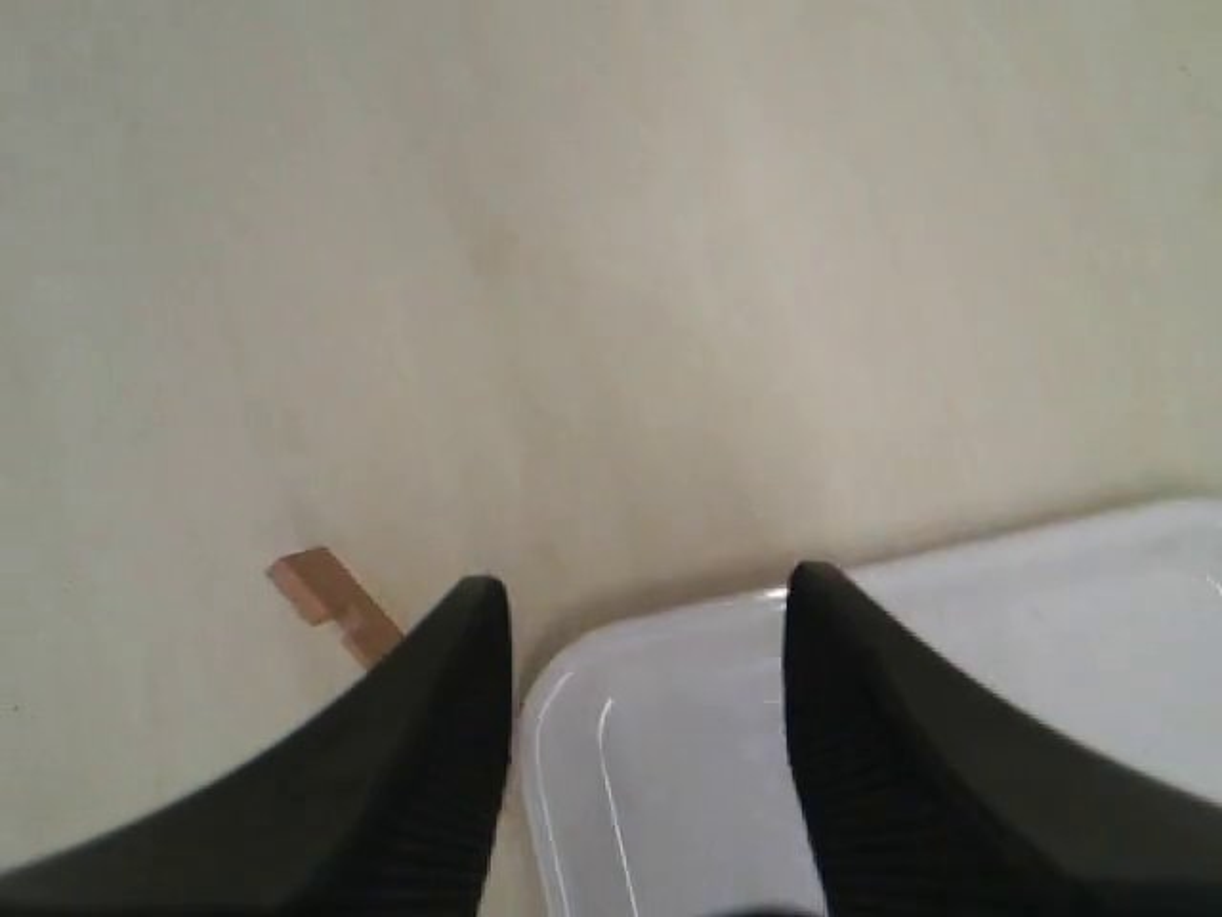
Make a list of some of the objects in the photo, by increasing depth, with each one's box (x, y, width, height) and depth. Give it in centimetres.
white plastic tray: [521, 501, 701, 416], 23.6 cm
brown wooden block: [267, 546, 136, 121], 24.6 cm

